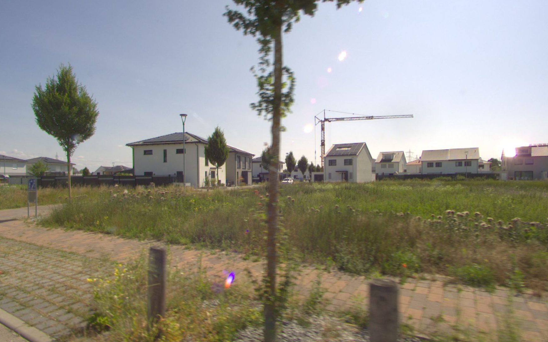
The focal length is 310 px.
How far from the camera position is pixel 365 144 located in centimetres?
7264

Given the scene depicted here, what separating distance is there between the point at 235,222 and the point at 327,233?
2138 mm

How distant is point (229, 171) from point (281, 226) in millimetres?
50402

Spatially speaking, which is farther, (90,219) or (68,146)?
(68,146)

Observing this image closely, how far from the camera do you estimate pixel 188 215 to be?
8184mm

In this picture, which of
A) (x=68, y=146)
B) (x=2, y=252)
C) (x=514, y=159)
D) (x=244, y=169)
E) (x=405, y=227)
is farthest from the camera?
(x=514, y=159)

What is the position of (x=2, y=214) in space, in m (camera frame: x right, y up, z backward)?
(-11.97, -1.84, -13.24)

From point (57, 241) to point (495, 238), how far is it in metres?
9.27

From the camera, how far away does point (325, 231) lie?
5.68 m

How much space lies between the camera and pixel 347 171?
68.1 meters

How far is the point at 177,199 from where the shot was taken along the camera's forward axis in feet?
34.2

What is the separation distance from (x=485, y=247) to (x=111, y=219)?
8.98 metres

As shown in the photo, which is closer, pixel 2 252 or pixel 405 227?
pixel 405 227

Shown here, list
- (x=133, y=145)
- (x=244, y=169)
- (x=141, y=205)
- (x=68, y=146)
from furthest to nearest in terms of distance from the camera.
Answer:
(x=244, y=169), (x=133, y=145), (x=68, y=146), (x=141, y=205)

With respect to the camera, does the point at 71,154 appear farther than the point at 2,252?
Yes

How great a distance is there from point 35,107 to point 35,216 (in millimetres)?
4357

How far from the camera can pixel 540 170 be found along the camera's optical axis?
77.8 metres

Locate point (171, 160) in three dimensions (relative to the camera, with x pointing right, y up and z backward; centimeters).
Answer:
(-1427, 148, -4268)

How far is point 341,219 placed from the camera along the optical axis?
5855 mm

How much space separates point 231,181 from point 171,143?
628 inches

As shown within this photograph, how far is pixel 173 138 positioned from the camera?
4350cm

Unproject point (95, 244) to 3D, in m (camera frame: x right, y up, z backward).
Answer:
(-4.07, -1.61, -6.87)

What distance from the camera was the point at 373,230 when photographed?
5.24 m
